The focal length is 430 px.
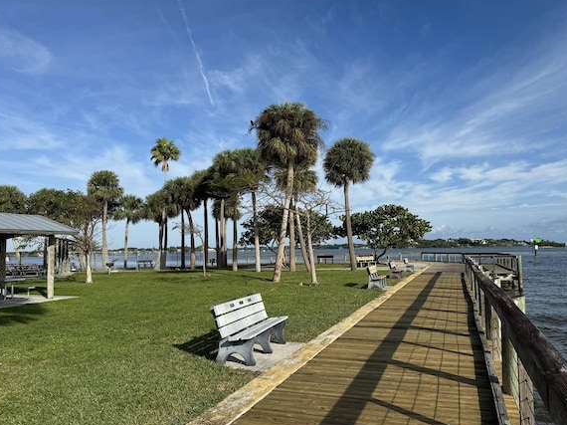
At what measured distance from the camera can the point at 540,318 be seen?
55.4 ft

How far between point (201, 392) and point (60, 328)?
5928 millimetres

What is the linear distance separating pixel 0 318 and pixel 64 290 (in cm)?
797

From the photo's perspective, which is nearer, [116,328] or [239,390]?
[239,390]

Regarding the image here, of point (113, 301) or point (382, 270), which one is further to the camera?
point (382, 270)

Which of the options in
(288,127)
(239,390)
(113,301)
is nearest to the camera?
(239,390)

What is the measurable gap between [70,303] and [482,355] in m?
12.4

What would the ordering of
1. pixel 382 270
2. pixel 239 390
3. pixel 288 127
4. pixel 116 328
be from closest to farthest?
pixel 239 390, pixel 116 328, pixel 288 127, pixel 382 270

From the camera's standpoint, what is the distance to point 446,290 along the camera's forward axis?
14901 mm

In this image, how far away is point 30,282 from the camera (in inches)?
946

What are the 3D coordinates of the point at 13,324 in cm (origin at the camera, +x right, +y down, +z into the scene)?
(-619, 258, 990)

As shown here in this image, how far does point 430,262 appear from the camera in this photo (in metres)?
37.0

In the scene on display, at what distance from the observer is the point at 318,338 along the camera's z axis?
7.35m

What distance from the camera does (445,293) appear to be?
1400 centimetres

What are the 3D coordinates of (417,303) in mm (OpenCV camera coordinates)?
(3681, 2488, 11678)

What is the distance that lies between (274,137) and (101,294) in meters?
9.95

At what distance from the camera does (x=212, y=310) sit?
222 inches

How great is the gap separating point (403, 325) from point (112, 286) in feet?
50.6

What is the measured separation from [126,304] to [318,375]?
374 inches

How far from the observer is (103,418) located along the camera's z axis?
4103mm

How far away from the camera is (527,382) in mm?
2661

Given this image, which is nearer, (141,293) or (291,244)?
(141,293)

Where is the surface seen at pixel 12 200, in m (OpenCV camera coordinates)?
(-23.49, -1.03, 37.50)
